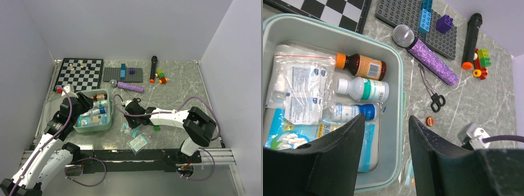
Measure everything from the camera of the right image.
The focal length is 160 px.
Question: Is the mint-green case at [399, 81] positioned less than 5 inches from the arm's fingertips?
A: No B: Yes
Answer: A

